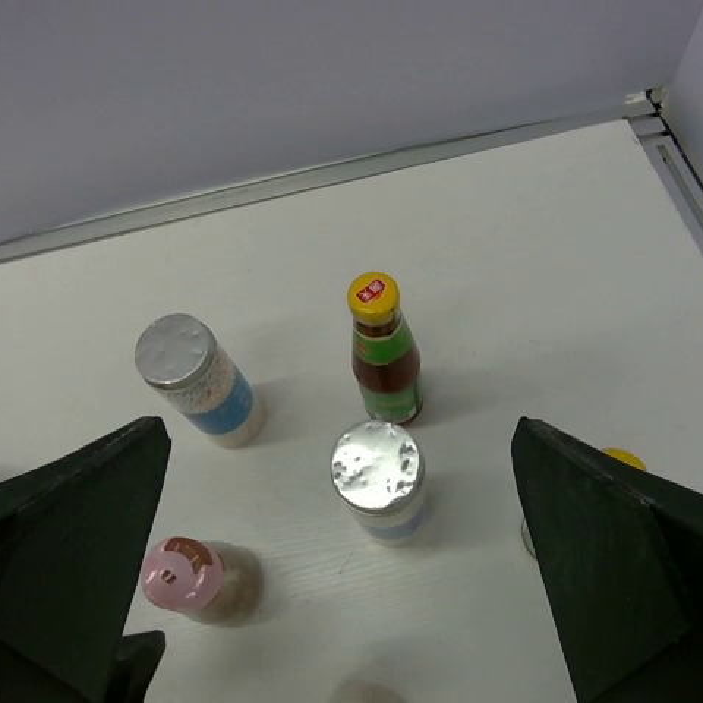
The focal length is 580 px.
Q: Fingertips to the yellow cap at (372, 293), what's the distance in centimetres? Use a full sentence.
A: Measured from the fingertips, the yellow cap at (372, 293) is 21.8 centimetres away.
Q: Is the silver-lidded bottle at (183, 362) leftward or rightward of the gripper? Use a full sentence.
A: With the gripper as reference, the silver-lidded bottle at (183, 362) sits to the left.
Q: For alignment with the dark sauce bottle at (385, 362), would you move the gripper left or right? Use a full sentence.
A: The lateral correction needed for the dark sauce bottle at (385, 362) is to the right.
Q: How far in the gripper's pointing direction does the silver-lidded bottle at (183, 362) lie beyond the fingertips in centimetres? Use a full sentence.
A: Projected onto the approach axis, the distance from the fingertips to the silver-lidded bottle at (183, 362) comes to 17.7 centimetres.
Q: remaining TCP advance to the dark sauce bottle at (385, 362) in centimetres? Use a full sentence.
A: The forward distance from the fingertips along the approach axis to the dark sauce bottle at (385, 362) is 17.6 centimetres.
